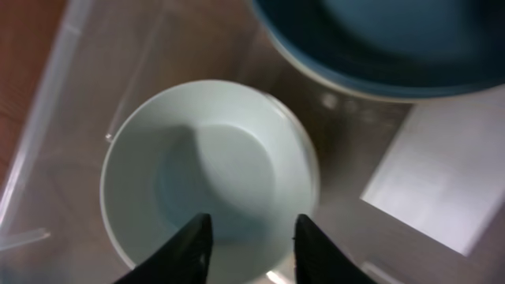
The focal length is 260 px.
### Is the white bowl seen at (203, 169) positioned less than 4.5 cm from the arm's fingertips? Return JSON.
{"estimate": false}

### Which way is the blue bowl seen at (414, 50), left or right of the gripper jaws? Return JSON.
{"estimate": "right"}

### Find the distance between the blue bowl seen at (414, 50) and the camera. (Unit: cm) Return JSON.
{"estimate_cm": 14.5}

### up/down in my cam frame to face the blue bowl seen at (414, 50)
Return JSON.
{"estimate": "up"}

